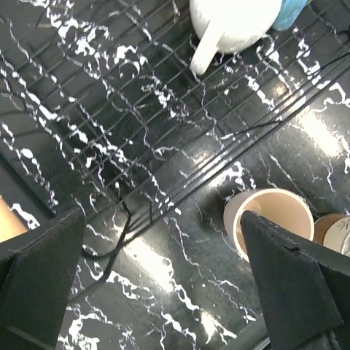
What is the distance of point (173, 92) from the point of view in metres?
0.377

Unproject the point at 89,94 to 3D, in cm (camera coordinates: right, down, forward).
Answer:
(-11.3, -10.6, 37.3)

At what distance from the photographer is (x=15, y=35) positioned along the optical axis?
0.369 meters

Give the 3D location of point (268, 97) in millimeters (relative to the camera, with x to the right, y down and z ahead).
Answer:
(125, -103, 381)

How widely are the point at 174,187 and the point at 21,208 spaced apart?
0.205 m

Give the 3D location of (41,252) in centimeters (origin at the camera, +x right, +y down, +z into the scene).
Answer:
(-4.7, 2.7, 9.8)

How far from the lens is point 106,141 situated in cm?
37.3

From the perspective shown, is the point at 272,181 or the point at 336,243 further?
the point at 272,181

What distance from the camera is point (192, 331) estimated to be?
37.7 cm

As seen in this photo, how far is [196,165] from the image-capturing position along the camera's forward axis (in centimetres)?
37.8

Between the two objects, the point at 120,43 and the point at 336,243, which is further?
the point at 120,43

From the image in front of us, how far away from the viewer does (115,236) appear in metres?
0.373

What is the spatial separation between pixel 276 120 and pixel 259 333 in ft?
0.945

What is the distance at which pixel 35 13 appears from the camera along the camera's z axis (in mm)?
370

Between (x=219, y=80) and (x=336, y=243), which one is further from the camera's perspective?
(x=219, y=80)

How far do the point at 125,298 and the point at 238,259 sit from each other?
0.521 feet

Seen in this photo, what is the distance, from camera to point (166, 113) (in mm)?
376

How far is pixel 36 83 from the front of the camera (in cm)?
37.0

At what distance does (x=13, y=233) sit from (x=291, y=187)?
33.2cm

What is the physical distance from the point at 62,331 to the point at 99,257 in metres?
0.112

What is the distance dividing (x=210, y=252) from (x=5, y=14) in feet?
1.366
